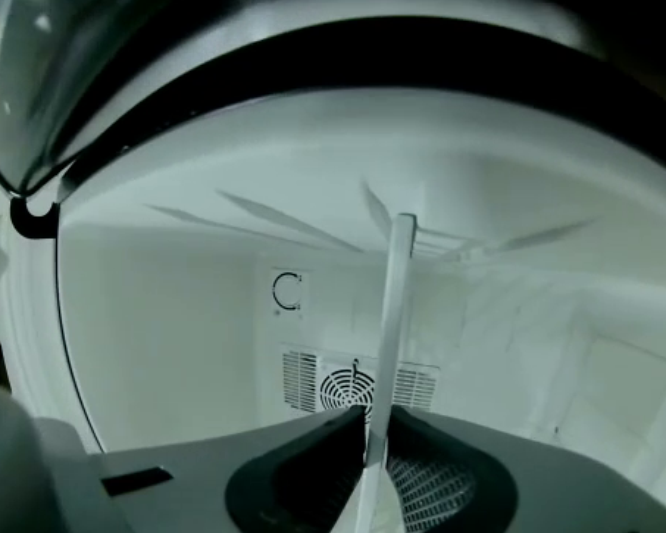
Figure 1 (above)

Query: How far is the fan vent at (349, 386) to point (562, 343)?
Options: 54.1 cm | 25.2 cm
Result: 25.2 cm
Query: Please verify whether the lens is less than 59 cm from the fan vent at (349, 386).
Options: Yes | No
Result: Yes
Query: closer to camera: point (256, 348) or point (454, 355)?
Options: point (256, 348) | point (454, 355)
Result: point (454, 355)
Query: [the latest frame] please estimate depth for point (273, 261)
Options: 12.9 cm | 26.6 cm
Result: 26.6 cm
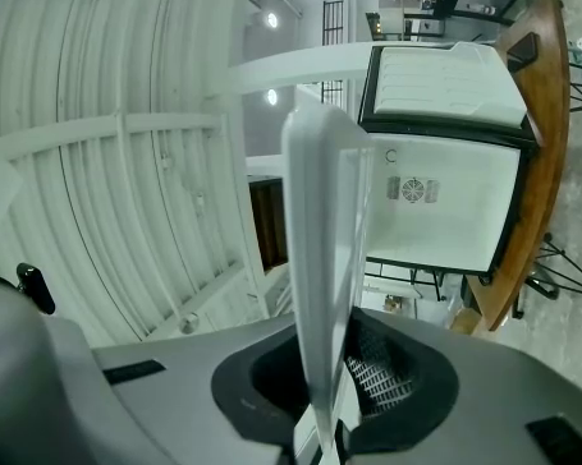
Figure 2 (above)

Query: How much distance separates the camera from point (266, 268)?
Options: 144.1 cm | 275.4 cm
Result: 275.4 cm
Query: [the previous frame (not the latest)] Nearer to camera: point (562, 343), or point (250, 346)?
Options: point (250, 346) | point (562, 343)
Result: point (562, 343)
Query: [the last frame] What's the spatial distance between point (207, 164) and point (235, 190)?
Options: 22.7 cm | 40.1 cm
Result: 40.1 cm
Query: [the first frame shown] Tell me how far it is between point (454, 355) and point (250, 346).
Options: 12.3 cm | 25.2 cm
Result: 25.2 cm
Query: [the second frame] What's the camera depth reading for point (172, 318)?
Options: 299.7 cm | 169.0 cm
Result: 169.0 cm
